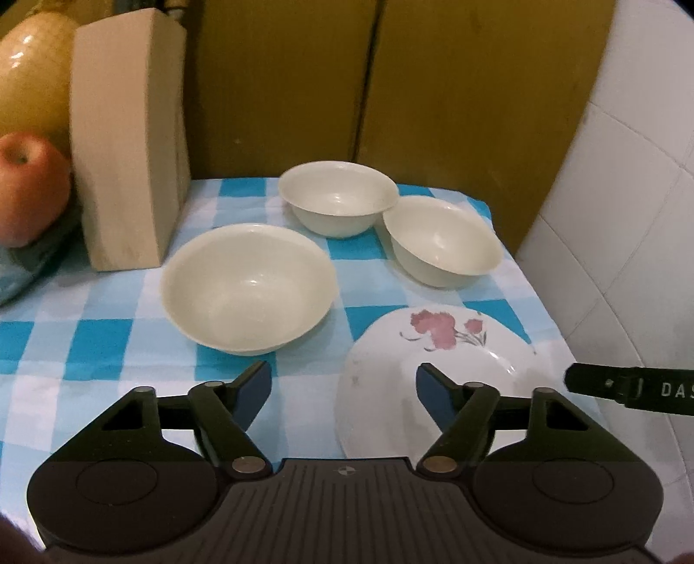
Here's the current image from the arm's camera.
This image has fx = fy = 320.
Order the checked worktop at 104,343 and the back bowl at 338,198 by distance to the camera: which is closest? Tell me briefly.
Should be the checked worktop.
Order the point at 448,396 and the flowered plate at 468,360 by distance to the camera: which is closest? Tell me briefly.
Should be the point at 448,396.
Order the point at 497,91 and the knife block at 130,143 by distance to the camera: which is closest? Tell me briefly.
Should be the knife block at 130,143.
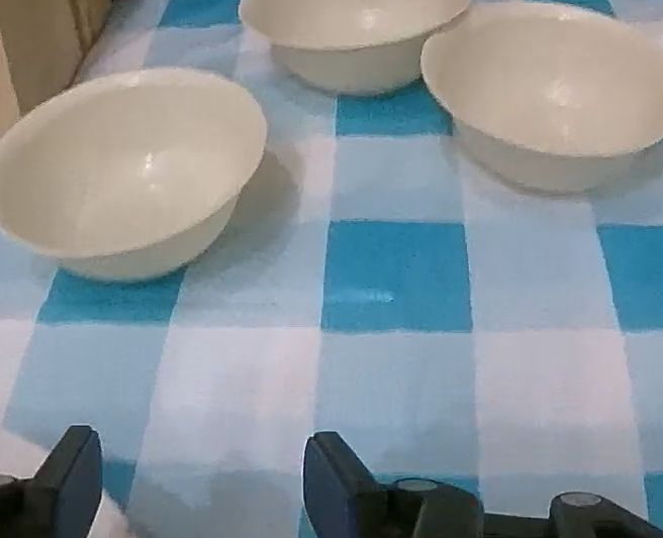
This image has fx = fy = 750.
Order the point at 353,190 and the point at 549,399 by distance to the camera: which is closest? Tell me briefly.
Should be the point at 549,399.
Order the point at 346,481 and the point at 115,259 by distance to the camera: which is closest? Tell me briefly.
Should be the point at 346,481.
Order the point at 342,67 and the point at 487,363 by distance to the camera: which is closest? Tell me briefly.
Should be the point at 487,363.
